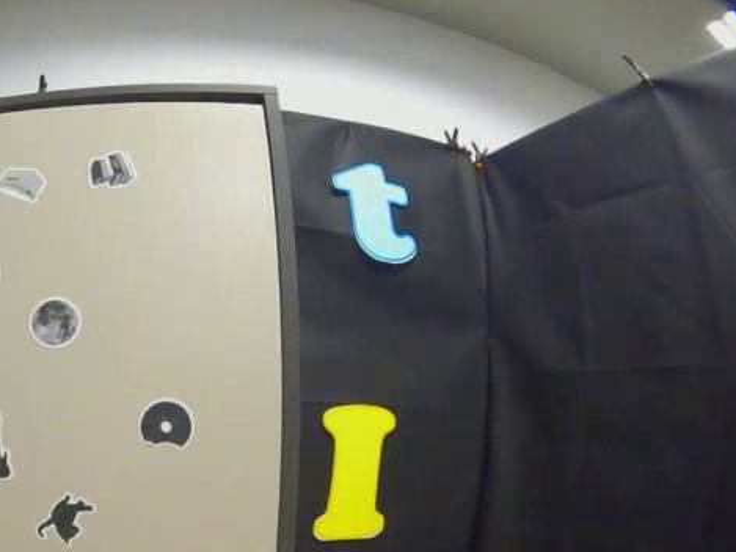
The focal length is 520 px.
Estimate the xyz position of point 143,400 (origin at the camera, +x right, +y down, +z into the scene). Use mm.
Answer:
(-174, 110, 354)

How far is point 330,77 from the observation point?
1371 mm

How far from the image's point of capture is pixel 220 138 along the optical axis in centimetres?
47.0

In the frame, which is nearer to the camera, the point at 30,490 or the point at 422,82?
the point at 30,490

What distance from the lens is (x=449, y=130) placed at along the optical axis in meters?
1.450

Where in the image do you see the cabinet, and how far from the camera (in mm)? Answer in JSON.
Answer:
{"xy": [87, 439], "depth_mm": 325}

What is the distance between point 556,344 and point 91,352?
3.354 ft

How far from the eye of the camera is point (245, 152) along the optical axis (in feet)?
1.548

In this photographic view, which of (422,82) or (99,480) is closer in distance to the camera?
(99,480)

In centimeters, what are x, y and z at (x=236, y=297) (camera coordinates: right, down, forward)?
(-11.0, 2.0, 41.3)

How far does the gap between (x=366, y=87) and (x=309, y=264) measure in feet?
2.360

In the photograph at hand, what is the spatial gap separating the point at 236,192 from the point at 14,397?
0.286m

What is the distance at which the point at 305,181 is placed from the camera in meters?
1.108

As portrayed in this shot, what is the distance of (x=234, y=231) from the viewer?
435 mm

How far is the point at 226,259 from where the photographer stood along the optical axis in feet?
1.386

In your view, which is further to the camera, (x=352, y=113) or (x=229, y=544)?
(x=352, y=113)

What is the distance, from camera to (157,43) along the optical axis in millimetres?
1213

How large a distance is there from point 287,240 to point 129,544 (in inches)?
12.80
